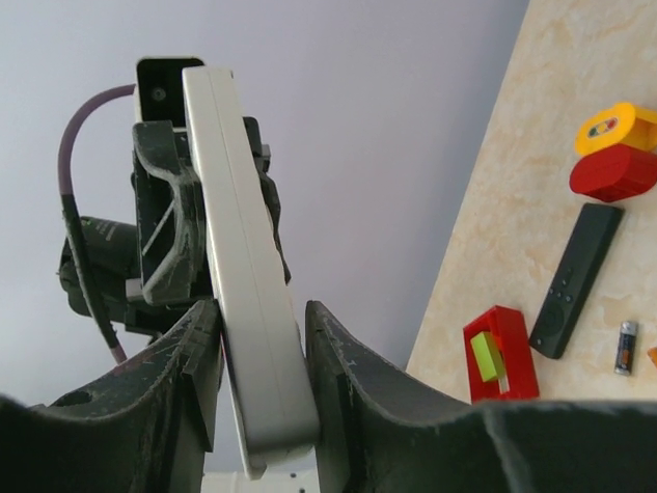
Q1. Does aligning the hand with the slim black remote @ column 599, row 218 involve moving right?
Options: Yes | No
A1. Yes

Q2. sideways offset the dark grey battery @ column 630, row 326 vs gripper
Options: right 29 cm | left 29 cm
A2. right 29 cm

Q3. What is the forward (approach-axis) distance from the jaw tips to the dark grey battery @ column 630, row 326?
Options: 10 cm | 3 cm | 1 cm | 5 cm
A3. 10 cm

Q4. Compute the distance along the gripper's forward axis from the finger tips to the slim black remote @ column 599, row 218.
Options: 20 cm | 3 cm | 5 cm | 10 cm
A4. 20 cm

